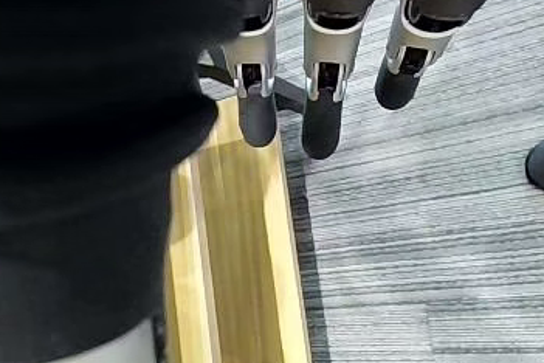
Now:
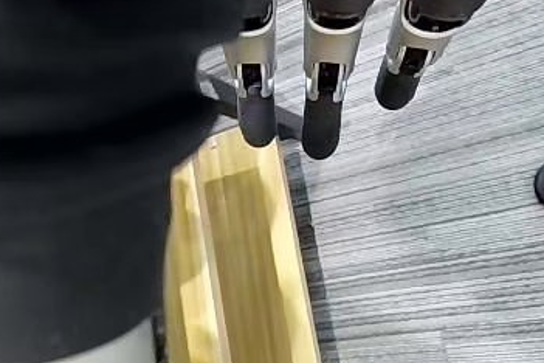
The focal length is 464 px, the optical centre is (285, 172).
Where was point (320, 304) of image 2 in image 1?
[309, 274]
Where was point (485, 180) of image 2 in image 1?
[478, 159]
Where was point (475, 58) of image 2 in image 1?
[476, 35]
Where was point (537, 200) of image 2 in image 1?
[527, 181]
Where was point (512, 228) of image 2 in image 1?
[500, 207]
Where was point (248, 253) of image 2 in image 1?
[240, 220]
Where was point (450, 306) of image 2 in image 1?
[435, 280]
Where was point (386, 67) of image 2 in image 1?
on the gripper
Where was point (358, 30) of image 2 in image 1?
on the gripper
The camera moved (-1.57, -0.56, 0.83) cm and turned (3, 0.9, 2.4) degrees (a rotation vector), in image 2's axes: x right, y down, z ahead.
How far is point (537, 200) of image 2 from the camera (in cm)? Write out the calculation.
Same point in image 1: (527, 181)
Lens distortion: small
With the camera's turn undone = (527, 181) rotated by (-3, -0.9, -2.4) degrees = (519, 195)
Parallax in x = 519 - 537 = -18 px
Pixels from centre = 519 - 285 = 234 px
Depth = (focal length × move right - pixels from centre × move ahead) / parallax = (464 × (-1.57) - 234 × 0.83) / (-18) = (-728.48 - 194.22) / (-18) = -922.7 / (-18) = 51.3 cm
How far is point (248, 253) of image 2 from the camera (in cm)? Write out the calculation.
Same point in image 1: (240, 220)
Lens distortion: small
With the camera's turn undone = (240, 220) rotated by (-3, -0.9, -2.4) degrees = (235, 247)
Parallax in x = 235 - 248 = -13 px
Pixels from centre = 235 - 285 = -50 px
Depth = (focal length × move right - pixels from centre × move ahead) / parallax = (464 × (-1.57) - (-50) × 0.83) / (-13) = (-728.48 - (-41.5)) / (-13) = -686.98 / (-13) = 52.8 cm
